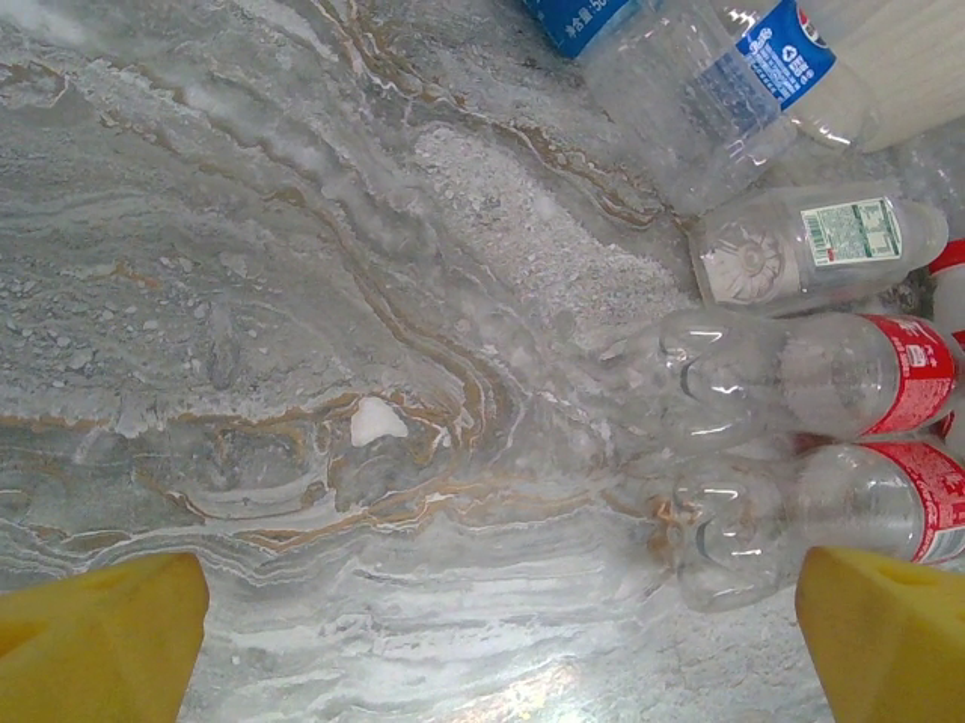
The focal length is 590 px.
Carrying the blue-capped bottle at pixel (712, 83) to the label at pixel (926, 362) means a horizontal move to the right in the frame.
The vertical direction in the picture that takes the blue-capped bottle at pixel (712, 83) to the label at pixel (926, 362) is down.
